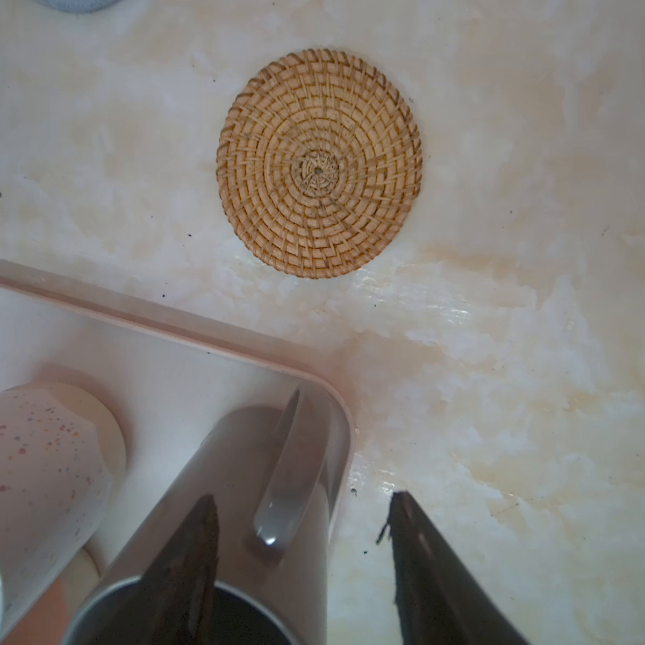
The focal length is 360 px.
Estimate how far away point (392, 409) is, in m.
0.208
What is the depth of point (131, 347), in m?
0.214
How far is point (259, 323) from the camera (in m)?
0.209
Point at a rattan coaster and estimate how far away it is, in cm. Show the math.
Pixel: (321, 155)
Edges: (227, 116), (408, 210)
Size in pixels = √((408 - 227)² + (210 - 116)²) = 204 px
Actual size ≈ 10.6 cm
Distance = focal length · actual size / size in pixels = 360 · 10.6 / 204 = 18.7 cm
